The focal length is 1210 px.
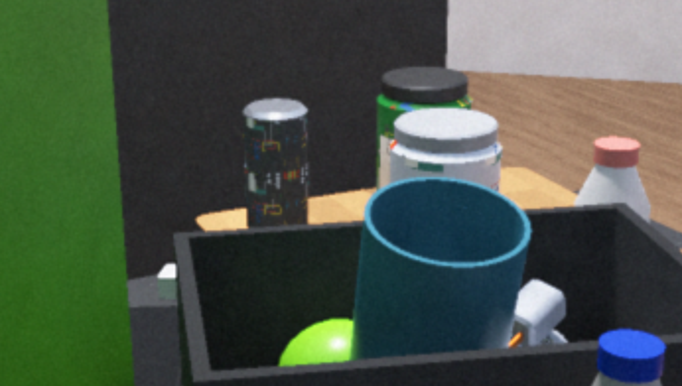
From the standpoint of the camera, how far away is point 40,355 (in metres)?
0.523

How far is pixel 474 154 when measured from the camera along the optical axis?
93.8 centimetres

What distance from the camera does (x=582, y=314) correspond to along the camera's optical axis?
831 mm

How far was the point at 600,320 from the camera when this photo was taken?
0.835m

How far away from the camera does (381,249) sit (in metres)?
0.632

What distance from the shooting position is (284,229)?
77.5 cm

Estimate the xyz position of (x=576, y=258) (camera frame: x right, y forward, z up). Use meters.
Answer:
(0.156, 0.817, -0.044)

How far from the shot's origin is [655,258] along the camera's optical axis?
755 millimetres

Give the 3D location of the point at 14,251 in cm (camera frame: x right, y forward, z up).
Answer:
(-13.5, 49.5, -2.4)

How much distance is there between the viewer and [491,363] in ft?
2.000

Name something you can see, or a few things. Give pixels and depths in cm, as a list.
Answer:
- plug [537,314]: 75.3 cm
- mug [432,292]: 62.5 cm
